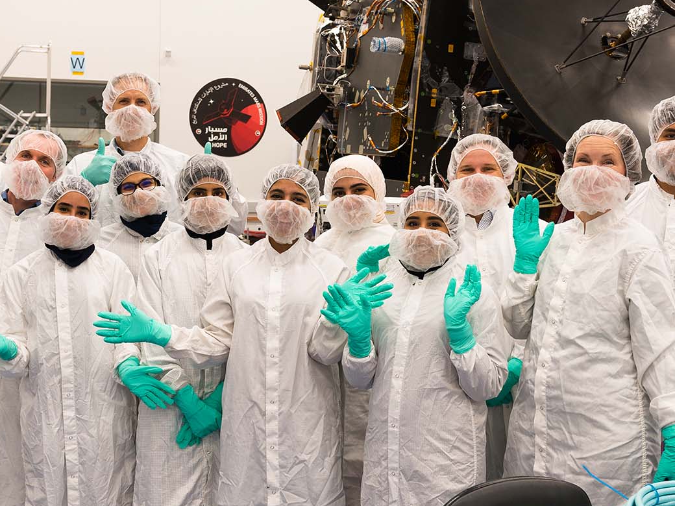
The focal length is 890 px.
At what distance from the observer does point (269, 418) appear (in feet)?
7.44

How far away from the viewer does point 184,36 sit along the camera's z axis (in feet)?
32.3

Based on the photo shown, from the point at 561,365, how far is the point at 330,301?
0.60 metres

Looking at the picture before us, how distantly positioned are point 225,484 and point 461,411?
63 cm

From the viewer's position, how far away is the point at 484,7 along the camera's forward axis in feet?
10.1

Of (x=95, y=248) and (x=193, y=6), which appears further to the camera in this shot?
(x=193, y=6)

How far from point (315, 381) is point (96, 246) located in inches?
31.0

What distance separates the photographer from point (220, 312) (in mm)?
2366

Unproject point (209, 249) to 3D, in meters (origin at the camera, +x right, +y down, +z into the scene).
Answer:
(-0.36, -0.01, 2.50)

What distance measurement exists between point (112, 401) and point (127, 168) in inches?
25.3

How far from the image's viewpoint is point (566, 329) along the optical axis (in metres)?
2.20

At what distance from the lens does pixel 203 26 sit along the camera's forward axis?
9.89 m

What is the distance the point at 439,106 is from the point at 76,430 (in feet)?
6.40

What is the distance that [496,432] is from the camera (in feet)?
8.67

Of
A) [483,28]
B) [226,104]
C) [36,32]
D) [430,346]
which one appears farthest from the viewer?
[36,32]

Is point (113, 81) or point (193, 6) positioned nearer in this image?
point (113, 81)

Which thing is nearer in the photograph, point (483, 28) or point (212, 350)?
point (212, 350)

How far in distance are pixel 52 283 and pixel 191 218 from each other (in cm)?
42

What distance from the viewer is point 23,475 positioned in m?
2.65

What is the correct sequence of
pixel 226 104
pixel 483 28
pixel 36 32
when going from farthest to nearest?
pixel 36 32 → pixel 226 104 → pixel 483 28

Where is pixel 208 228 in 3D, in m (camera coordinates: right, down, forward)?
(-0.35, -0.07, 2.44)

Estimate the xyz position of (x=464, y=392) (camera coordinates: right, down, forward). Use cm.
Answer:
(32, 35, 223)

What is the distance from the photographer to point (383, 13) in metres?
3.83
